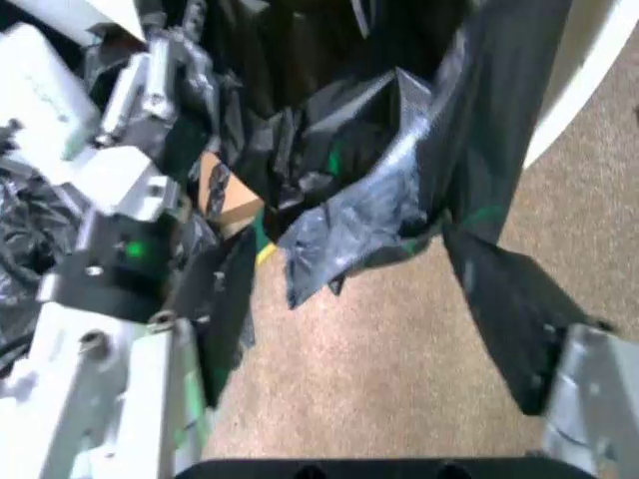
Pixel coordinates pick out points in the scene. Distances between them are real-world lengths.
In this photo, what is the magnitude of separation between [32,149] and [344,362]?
1.509 ft

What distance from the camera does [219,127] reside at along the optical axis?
21.1 cm

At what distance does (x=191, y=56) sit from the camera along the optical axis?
0.646 ft

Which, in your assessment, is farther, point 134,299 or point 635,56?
point 635,56

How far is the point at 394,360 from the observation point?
0.482 meters

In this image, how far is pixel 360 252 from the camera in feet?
0.576

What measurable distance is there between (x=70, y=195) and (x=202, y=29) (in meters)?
0.109

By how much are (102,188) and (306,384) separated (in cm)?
47.1

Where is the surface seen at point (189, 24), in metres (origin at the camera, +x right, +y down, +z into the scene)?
(-0.080, -0.103, 0.202)

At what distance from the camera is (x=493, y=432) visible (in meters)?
0.390

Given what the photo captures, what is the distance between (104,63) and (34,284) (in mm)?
422

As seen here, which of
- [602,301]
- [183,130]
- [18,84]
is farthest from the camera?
[602,301]

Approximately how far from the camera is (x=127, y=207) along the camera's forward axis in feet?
0.548

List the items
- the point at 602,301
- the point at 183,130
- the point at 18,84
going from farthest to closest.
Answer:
the point at 602,301, the point at 183,130, the point at 18,84

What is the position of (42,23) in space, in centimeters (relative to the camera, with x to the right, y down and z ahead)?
(-79.8, -47.8, 93.7)

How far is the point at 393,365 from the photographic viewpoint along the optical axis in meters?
0.482

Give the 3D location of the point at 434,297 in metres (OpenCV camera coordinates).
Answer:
(0.172, 0.061, 0.463)

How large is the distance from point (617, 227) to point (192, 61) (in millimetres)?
449

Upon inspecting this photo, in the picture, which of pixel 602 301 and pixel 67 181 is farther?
pixel 602 301

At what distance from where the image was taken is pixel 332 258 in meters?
0.179

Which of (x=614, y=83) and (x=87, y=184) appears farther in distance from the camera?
(x=614, y=83)

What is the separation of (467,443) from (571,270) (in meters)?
0.200

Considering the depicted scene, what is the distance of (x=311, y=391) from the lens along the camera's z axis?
56.3cm
